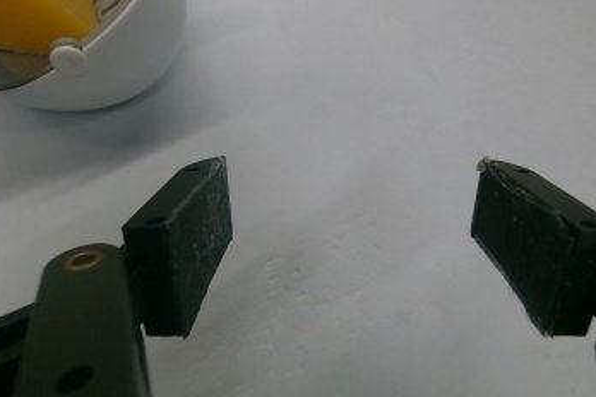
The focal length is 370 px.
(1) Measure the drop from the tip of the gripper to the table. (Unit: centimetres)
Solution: The drop is 4.7 cm.
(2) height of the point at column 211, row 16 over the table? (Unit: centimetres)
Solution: Its height is 0.0 cm.
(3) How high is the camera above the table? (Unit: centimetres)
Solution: It's 13.9 cm up.
